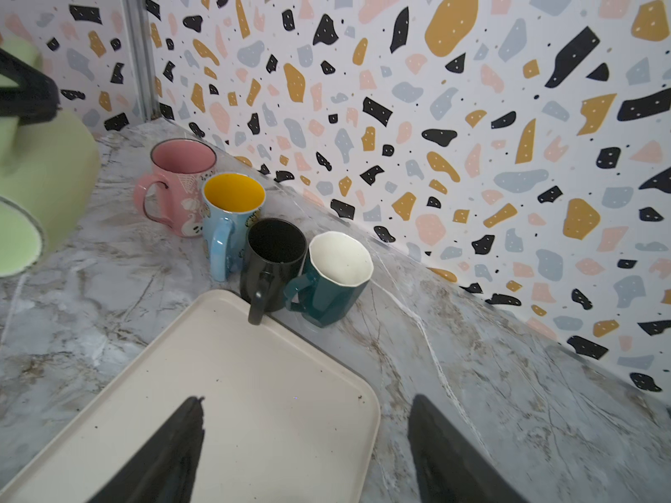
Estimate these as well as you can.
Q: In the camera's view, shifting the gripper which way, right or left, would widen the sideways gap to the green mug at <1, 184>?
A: right
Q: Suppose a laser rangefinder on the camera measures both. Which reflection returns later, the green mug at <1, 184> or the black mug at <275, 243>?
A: the black mug
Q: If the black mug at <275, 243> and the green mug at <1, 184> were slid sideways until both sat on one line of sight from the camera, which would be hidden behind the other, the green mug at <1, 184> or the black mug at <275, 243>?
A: the black mug
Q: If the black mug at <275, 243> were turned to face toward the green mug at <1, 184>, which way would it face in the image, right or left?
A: left
